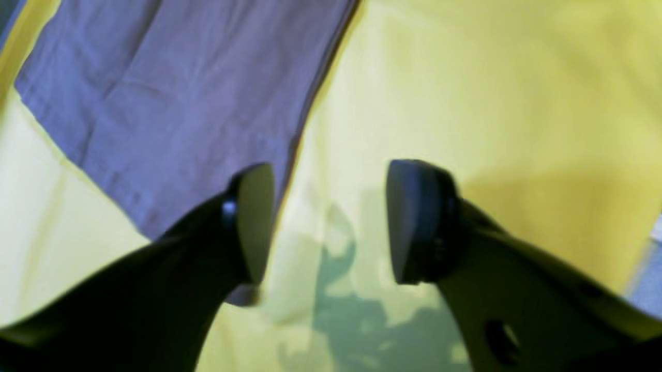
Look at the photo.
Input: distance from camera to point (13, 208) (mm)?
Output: Somewhere near 276 mm.
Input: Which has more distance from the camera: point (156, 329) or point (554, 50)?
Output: That's point (554, 50).
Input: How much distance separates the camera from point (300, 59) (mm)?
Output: Approximately 191 mm.
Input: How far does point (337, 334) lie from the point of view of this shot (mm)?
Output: Around 164 mm.
